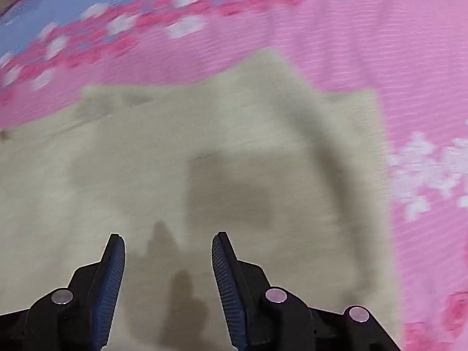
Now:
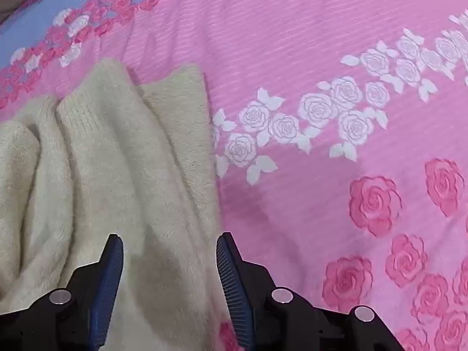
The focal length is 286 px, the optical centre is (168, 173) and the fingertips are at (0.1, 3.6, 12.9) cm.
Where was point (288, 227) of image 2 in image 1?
[431, 262]
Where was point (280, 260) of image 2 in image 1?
[422, 290]
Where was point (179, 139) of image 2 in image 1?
[362, 165]
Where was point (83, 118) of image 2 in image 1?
[244, 111]
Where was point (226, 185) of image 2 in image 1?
[394, 216]
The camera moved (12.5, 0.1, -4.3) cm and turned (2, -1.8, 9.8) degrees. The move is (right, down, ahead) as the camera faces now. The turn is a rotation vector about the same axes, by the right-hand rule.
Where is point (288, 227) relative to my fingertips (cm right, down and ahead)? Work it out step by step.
In image 1: (431, 262)
Lens distortion: too large to triangulate
Estimated depth ≈ 16.7 cm
Right of the camera ≈ 7.5 cm
Down from the camera ≈ 3.4 cm
From the fingertips = (right, down, depth) − fingertips = (7.5, 3.4, 16.7) − (0.1, 3.6, 12.9) = (7.4, -0.2, 3.8) cm
Is that point where the fingertips would close? no
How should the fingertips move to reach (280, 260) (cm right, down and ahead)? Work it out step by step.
In image 1: (422, 290)
Lens distortion: too large to triangulate
Estimated depth ≈ 16.4 cm
Right of the camera ≈ 7.0 cm
Down from the camera ≈ 5.4 cm
From the fingertips = (right, down, depth) − fingertips = (7.0, 5.4, 16.4) − (0.1, 3.6, 12.9) = (6.9, 1.8, 3.5) cm
Is that point where the fingertips would close? no
